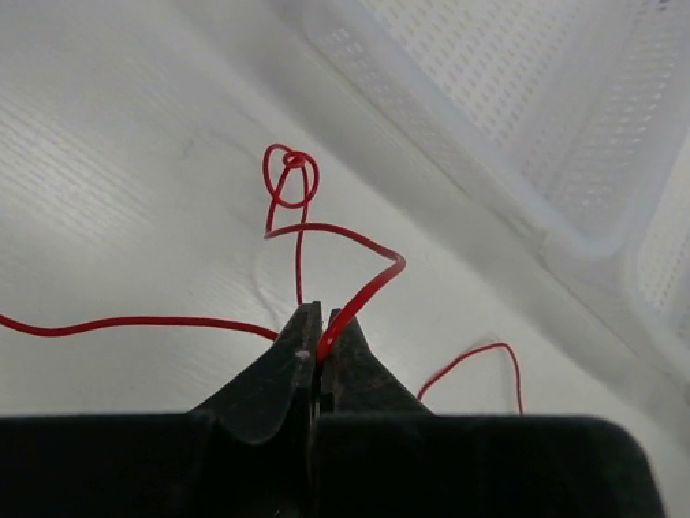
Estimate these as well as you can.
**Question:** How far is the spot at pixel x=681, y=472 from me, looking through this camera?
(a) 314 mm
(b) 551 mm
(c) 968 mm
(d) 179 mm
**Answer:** b

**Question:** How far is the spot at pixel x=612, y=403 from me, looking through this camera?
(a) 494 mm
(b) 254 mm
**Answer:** a

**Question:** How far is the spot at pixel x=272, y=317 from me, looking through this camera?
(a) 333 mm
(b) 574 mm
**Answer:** a

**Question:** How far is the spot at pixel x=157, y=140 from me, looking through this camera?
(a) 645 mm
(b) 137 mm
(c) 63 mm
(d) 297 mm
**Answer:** d

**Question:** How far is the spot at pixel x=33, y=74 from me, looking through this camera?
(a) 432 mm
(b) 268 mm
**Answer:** b

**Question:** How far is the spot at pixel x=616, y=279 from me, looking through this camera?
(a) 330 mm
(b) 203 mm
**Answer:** a

